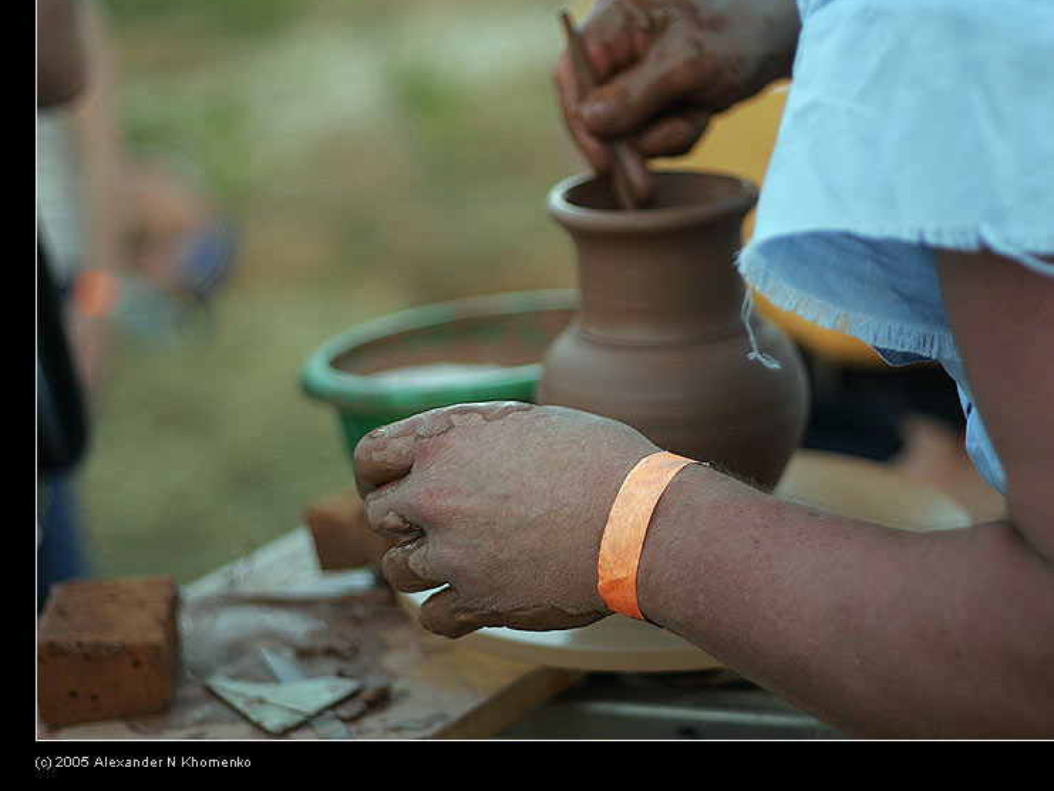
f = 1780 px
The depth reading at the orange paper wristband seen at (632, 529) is 31 inches.
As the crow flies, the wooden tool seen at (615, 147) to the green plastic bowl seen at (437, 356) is 10 inches.
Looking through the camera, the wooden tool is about 41 inches away.
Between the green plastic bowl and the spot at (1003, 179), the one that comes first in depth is the spot at (1003, 179).
